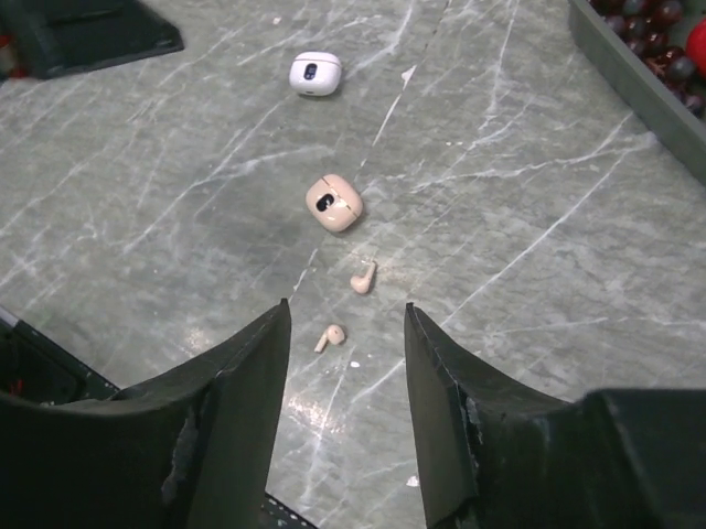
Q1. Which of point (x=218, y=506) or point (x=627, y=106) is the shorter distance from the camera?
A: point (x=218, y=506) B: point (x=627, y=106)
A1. A

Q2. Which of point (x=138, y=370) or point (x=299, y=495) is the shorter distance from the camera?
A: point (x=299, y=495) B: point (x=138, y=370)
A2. A

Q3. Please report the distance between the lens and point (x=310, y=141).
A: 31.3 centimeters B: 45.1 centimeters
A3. B

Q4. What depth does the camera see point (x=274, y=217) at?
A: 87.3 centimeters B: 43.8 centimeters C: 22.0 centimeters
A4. B

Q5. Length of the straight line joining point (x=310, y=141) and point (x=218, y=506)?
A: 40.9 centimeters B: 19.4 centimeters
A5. A

